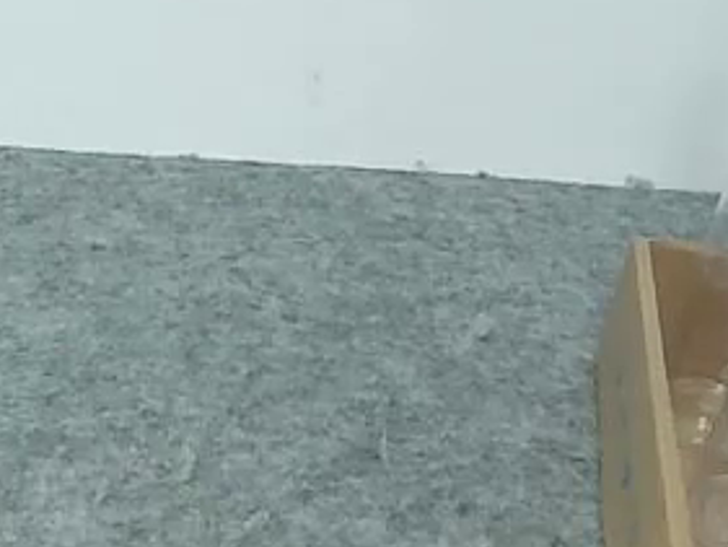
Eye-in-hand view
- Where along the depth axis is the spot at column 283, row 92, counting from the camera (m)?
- 0.611 metres.
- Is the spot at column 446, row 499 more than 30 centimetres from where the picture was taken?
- Yes.
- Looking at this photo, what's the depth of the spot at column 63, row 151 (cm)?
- 56.6 centimetres.
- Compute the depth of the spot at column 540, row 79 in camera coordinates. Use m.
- 0.618 metres.
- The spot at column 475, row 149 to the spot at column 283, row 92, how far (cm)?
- 10.8 centimetres.
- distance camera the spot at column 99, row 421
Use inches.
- 16.6 inches.
